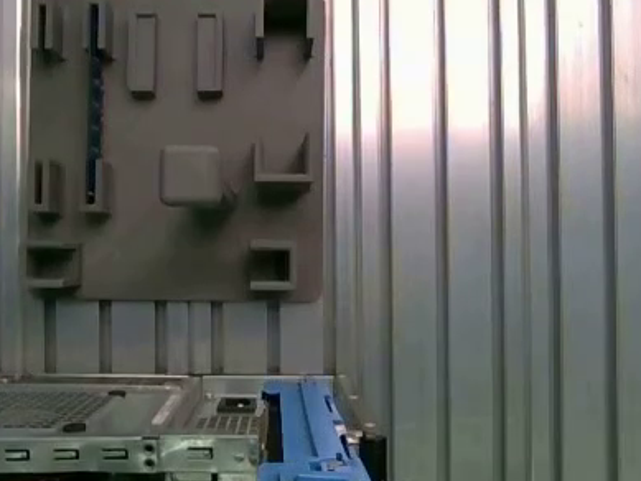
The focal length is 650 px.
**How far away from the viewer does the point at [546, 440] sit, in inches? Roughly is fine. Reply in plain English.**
The point at [546, 440] lies at roughly 18 in from the camera.

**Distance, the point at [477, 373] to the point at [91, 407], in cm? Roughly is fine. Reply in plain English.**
distance from the point at [477, 373] to the point at [91, 407] is roughly 27 cm

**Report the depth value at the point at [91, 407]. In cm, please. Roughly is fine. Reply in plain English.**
Measured from the camera, the point at [91, 407] is 34 cm away.

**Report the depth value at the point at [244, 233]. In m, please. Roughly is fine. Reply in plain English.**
The camera sees the point at [244, 233] at a depth of 0.45 m.

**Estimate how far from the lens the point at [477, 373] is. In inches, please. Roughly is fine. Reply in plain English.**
In camera coordinates, the point at [477, 373] has a depth of 18 in.

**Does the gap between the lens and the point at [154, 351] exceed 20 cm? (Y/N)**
Y.

